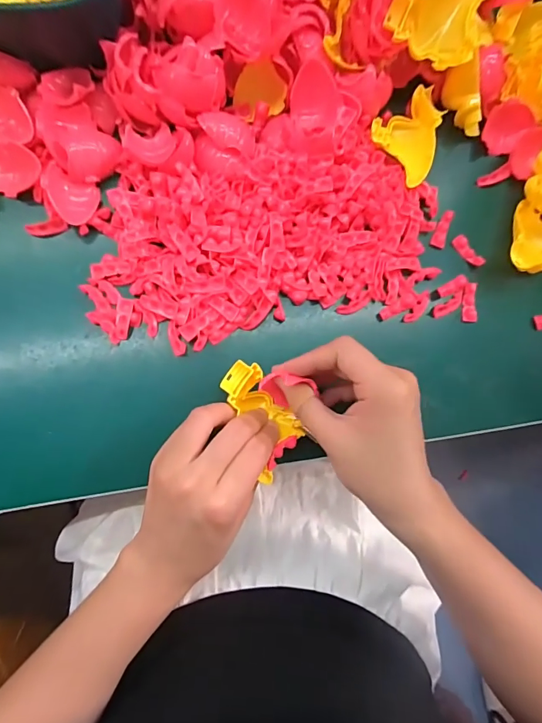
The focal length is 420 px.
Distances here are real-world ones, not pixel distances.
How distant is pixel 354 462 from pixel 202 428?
94mm

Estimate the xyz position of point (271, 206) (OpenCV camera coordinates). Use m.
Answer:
(0.000, -0.115, 0.309)

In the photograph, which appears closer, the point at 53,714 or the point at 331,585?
the point at 53,714

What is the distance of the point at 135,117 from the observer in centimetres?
31.1

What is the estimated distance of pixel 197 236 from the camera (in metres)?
0.300

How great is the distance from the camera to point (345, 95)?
29.7cm

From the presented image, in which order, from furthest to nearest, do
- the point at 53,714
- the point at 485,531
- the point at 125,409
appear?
the point at 485,531
the point at 125,409
the point at 53,714

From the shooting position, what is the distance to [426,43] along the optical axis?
0.308 meters

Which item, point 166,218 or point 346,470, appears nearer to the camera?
point 346,470

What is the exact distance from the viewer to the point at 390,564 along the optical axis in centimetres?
36.3

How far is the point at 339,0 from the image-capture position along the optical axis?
304 mm

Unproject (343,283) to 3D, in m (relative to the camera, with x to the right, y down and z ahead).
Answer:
(0.055, -0.059, 0.315)

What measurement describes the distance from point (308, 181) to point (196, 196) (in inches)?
3.23

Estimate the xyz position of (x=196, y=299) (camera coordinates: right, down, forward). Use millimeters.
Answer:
(-54, -45, 300)

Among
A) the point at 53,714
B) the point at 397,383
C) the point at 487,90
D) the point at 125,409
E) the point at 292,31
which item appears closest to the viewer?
the point at 397,383

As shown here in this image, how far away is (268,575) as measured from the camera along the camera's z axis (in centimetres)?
34.4

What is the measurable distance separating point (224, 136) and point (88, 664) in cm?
36.5

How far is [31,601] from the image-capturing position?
1.669 feet

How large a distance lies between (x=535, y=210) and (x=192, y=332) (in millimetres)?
290

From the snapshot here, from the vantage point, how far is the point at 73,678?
26.3cm

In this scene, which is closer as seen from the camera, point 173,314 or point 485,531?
point 173,314

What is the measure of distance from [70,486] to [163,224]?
34.2 centimetres

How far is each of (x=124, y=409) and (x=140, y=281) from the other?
0.870 ft
